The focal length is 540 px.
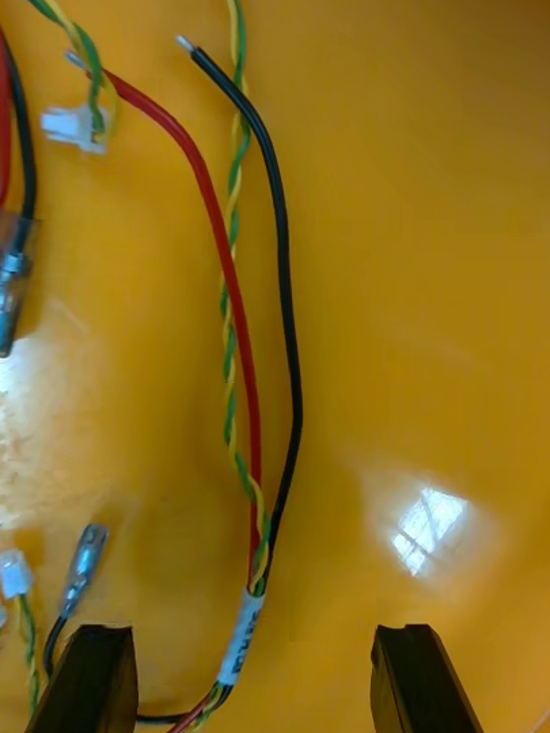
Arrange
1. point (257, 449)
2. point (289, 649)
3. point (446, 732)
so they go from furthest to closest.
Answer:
point (289, 649) > point (257, 449) > point (446, 732)

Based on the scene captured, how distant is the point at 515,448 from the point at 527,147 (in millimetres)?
56

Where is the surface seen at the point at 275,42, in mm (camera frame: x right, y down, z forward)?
(0, -47, 78)

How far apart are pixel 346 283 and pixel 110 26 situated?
0.169 feet

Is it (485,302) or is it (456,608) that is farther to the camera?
(456,608)

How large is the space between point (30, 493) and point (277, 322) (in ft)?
0.188

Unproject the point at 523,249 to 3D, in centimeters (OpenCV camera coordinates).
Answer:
(4.3, -2.0, 9.3)

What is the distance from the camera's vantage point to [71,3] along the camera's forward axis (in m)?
0.073

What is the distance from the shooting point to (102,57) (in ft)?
0.250

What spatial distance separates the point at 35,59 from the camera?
0.246 ft

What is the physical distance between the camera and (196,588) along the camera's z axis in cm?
11.3

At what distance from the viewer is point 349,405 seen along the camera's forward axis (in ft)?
0.331

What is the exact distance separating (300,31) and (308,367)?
52mm

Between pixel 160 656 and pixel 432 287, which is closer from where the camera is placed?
pixel 432 287

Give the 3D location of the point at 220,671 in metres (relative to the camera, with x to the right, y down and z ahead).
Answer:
(-0.012, 0.066, 0.114)

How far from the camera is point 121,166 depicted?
82mm

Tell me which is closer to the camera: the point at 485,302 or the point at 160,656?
the point at 485,302

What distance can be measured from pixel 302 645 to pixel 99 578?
4.9cm

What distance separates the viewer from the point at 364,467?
0.106m

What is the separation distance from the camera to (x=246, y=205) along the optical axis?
0.086 m

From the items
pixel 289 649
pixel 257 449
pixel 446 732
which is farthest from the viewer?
pixel 289 649

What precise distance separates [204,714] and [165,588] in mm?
34

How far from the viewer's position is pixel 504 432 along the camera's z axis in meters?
0.107
